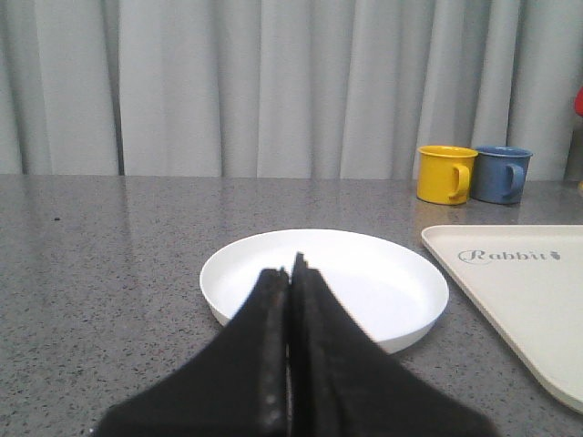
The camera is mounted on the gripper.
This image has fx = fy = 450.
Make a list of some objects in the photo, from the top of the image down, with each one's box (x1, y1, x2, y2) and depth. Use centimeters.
1. white curtain: [0, 0, 583, 180], 67.9 cm
2. yellow mug: [417, 145, 477, 205], 57.9 cm
3. blue mug: [470, 146, 533, 204], 59.3 cm
4. cream cutting board: [422, 225, 583, 412], 37.4 cm
5. white bowl: [199, 229, 449, 352], 35.6 cm

